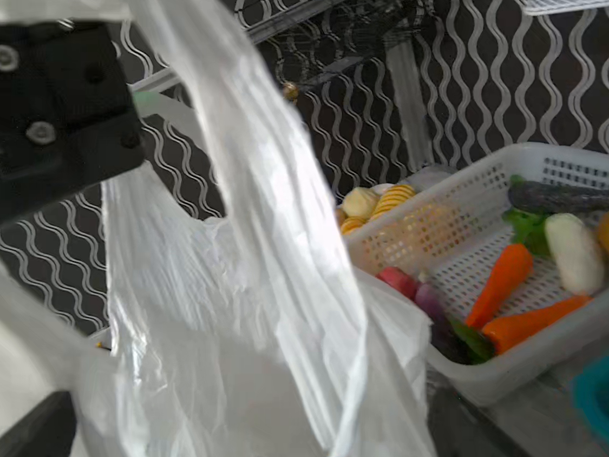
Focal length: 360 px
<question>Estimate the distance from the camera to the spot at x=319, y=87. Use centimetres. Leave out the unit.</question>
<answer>75.6</answer>
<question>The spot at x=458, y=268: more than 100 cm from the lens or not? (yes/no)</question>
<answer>no</answer>
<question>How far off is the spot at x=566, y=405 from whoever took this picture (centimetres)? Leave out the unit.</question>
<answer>40.4</answer>
